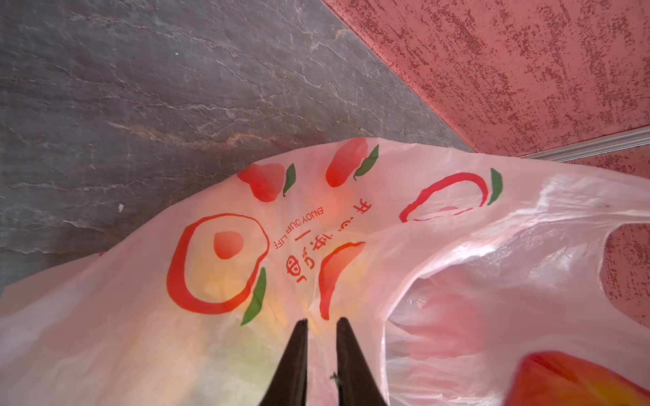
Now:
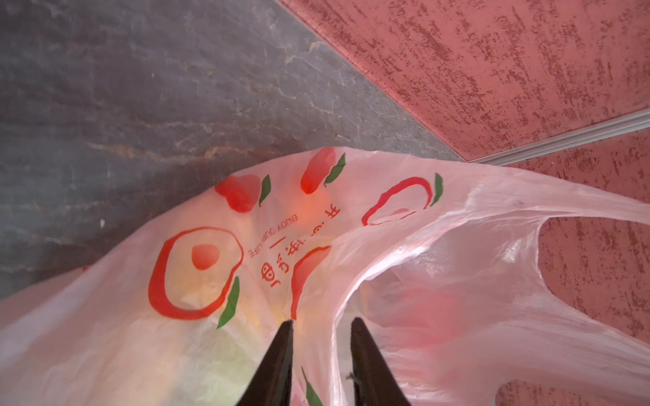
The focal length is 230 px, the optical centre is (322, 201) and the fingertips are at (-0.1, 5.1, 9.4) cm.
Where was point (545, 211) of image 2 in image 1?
[634, 216]
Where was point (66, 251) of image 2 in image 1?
[83, 234]
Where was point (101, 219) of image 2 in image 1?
[120, 203]
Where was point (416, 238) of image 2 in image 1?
[483, 235]
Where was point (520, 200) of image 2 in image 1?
[604, 202]
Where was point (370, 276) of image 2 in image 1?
[426, 273]
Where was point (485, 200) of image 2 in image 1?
[559, 200]
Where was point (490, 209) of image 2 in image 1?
[566, 210]
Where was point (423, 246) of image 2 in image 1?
[491, 244]
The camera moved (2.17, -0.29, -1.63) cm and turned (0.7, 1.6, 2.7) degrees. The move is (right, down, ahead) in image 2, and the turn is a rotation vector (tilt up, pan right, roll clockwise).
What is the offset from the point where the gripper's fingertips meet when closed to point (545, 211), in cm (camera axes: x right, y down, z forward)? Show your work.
In image 1: (634, 216)
Lens distortion: small
With the camera's turn undone = (634, 216) rotated by (-0.7, -1.6, -2.7) degrees = (617, 204)
Shift in x = 617 - 545 = 72 px
Pixels from centre = 617 - 322 = 295 px
Depth = (focal length × move right - pixels from centre × move ahead) / shift = (230 × 2.17 - 295 × (-1.63)) / 72 = (499.1 - (-480.85)) / 72 = 979.95 / 72 = 13.6 cm
Right of the camera = (x - centre x) × depth / focal length = (545 - 322) × 13.6 / 230 = 13.2 cm
Down from the camera = (y - centre y) × depth / focal length = (211 - 201) × 13.6 / 230 = 0.6 cm
Offset = (right, down, depth) - fingertips = (13.2, 0.6, 13.6) - (-0.1, 5.1, 9.4) = (13.3, -4.5, 4.2) cm
Is that point where the fingertips would close? no
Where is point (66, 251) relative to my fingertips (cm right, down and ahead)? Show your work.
In image 1: (83, 234)
Lens distortion: small
With the camera's turn undone = (83, 234) rotated by (-0.7, -1.6, -2.7) degrees = (71, 250)
Shift in x = 71 - 66 = 5 px, too small to triangulate
Estimated depth ≈ 18.2 cm
Right of the camera ≈ -20.5 cm
Down from the camera ≈ 3.7 cm
Offset = (right, down, depth) - fingertips = (-20.5, 3.7, 18.2) - (-0.1, 5.1, 9.4) = (-20.4, -1.4, 8.8) cm
Is that point where the fingertips would close? no
